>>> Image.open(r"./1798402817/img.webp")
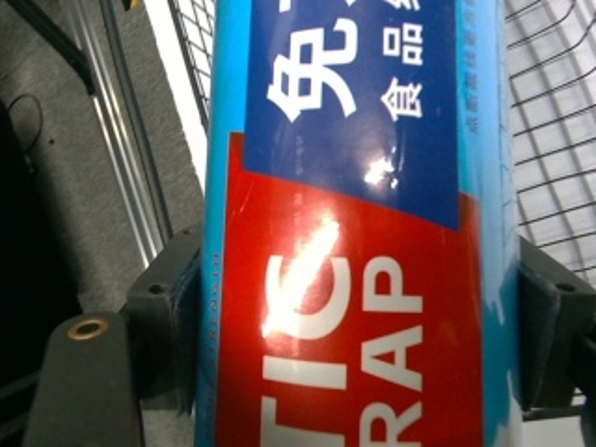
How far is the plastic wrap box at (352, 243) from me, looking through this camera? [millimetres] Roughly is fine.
That's 62 millimetres.
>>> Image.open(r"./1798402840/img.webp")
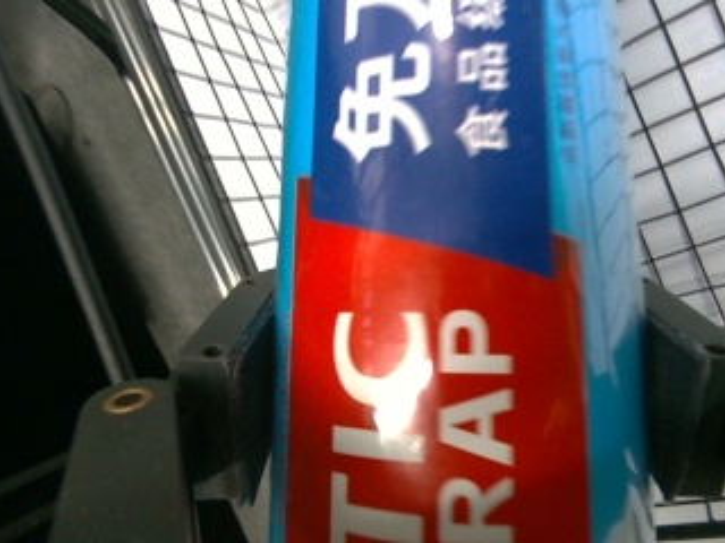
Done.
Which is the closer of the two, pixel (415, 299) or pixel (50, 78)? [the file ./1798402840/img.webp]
Pixel (415, 299), it seems.
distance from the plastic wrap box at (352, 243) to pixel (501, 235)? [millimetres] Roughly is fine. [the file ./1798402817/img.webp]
Looks like 27 millimetres.
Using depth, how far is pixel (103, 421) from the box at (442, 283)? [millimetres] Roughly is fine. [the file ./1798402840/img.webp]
They're about 48 millimetres apart.
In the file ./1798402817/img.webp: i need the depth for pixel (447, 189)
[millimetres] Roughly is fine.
Somewhere near 63 millimetres.
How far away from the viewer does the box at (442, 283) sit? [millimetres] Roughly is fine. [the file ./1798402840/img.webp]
61 millimetres, roughly.
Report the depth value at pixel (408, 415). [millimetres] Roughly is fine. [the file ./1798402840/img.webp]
Estimated at 62 millimetres.
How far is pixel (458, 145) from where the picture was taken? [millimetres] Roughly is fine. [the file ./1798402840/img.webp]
Maybe 62 millimetres.
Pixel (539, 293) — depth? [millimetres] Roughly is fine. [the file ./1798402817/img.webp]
About 73 millimetres.
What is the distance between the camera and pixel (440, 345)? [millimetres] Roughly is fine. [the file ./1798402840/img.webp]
It's 61 millimetres away.
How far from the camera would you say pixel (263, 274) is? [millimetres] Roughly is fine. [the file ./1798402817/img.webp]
Somewhere near 66 millimetres.
